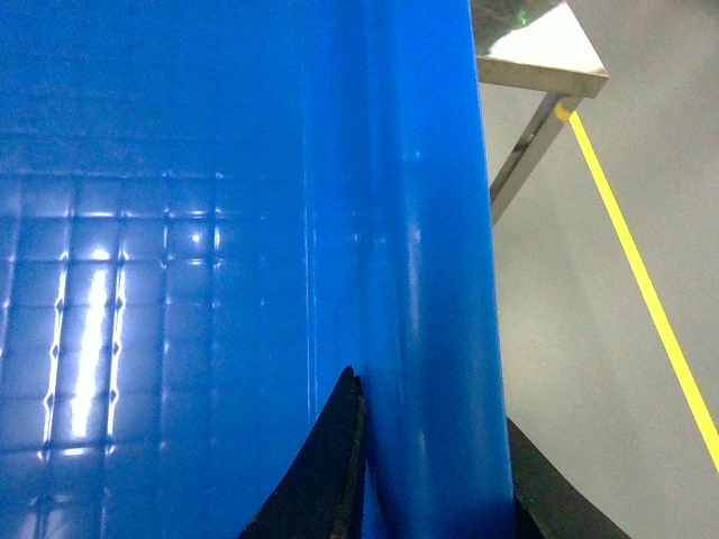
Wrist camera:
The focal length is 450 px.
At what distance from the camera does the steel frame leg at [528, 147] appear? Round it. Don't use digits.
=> Twenty-nine inches.
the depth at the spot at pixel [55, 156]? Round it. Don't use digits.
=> Nine inches.
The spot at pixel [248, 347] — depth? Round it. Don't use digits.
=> Eight inches.
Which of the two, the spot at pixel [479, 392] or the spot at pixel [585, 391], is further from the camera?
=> The spot at pixel [585, 391].
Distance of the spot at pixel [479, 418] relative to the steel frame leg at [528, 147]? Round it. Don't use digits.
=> Twenty-nine inches.
